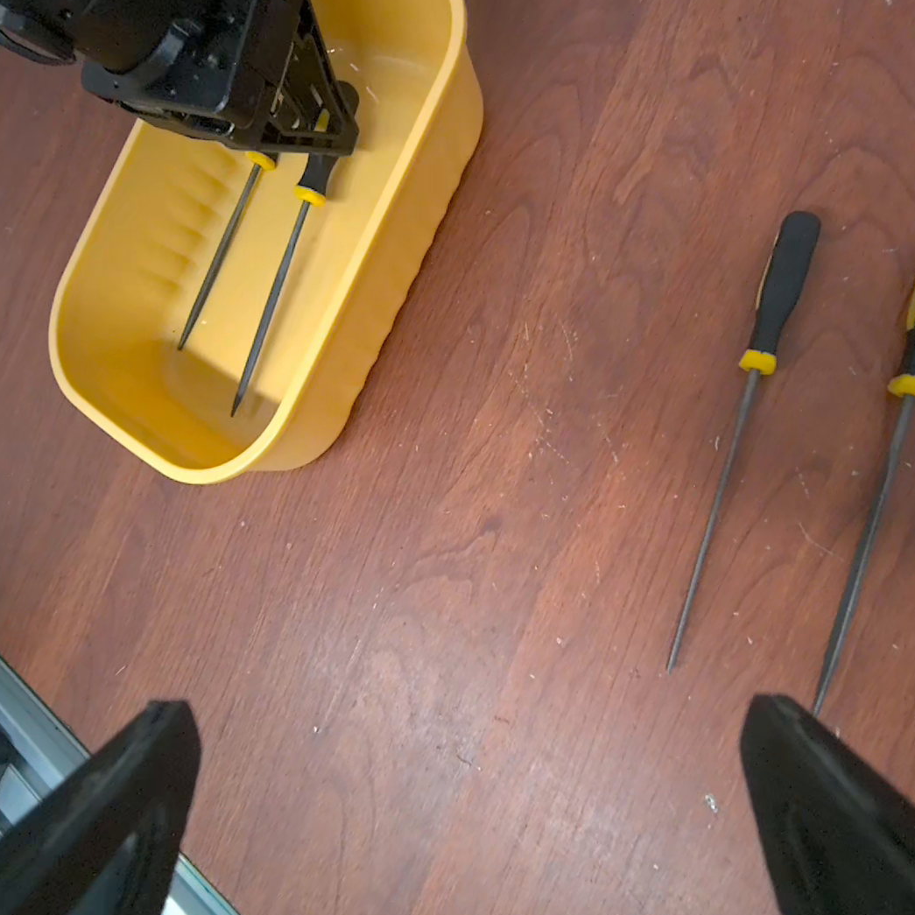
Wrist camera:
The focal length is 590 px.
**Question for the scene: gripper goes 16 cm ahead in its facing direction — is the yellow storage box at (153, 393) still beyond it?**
Yes.

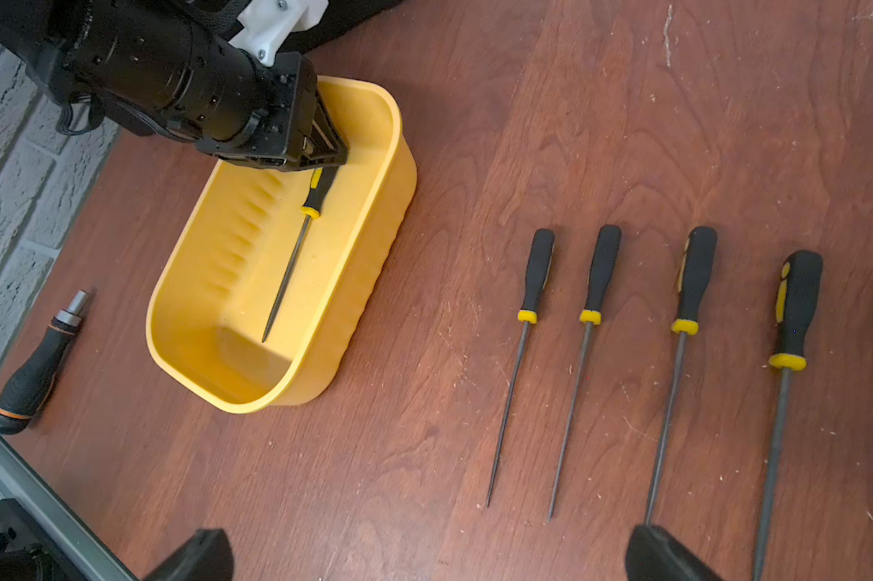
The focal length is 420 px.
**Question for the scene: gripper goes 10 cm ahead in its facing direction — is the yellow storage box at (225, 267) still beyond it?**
Yes.

